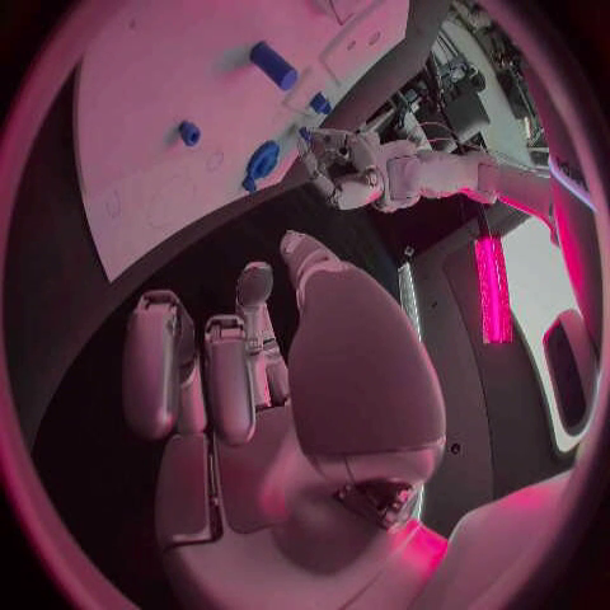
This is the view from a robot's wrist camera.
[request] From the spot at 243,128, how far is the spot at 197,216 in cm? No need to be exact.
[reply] 12 cm
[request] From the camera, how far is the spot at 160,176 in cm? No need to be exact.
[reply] 11 cm
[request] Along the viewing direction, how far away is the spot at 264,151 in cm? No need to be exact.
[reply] 21 cm
